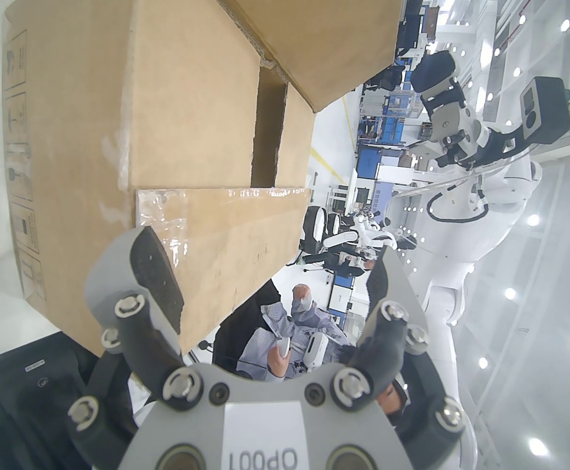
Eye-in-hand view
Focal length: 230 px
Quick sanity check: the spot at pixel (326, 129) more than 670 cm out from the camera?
No.

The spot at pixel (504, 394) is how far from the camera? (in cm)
I'd say 484.3 cm.

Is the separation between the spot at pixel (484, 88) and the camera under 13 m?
Yes.

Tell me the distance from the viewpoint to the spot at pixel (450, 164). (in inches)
Around 12.6 in.

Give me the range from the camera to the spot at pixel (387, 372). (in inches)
Somewhere near 2.5 in.

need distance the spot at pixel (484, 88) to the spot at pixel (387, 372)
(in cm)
About 832.2 cm.

